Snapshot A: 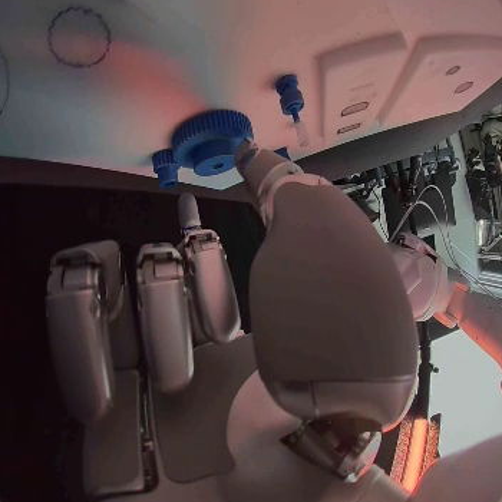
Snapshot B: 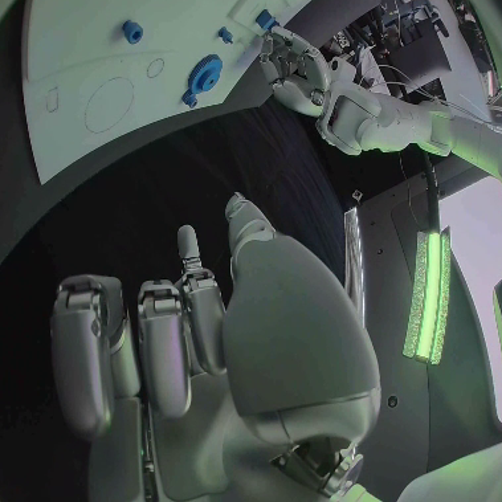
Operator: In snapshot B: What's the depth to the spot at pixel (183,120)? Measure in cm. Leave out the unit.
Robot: 33.7
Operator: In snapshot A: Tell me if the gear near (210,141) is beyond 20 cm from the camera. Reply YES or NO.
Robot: NO
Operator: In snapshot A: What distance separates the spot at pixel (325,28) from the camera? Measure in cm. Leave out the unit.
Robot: 5.7
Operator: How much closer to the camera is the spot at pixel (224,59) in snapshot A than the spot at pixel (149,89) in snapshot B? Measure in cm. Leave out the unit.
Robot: 10.0
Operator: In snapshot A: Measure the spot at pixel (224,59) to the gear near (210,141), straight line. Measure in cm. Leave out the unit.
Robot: 5.1
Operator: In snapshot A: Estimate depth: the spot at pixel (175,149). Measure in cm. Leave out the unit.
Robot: 11.2
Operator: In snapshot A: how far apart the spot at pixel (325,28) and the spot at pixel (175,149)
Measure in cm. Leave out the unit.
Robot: 10.1
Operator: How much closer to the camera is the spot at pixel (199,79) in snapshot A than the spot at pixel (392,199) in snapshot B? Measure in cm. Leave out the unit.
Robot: 217.0
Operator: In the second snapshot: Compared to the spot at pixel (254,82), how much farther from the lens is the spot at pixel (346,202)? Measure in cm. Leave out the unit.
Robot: 247.5
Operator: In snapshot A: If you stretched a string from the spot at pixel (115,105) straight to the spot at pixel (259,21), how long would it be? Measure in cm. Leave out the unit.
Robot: 7.4
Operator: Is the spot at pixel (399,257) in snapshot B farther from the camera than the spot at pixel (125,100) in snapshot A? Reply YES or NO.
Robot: YES
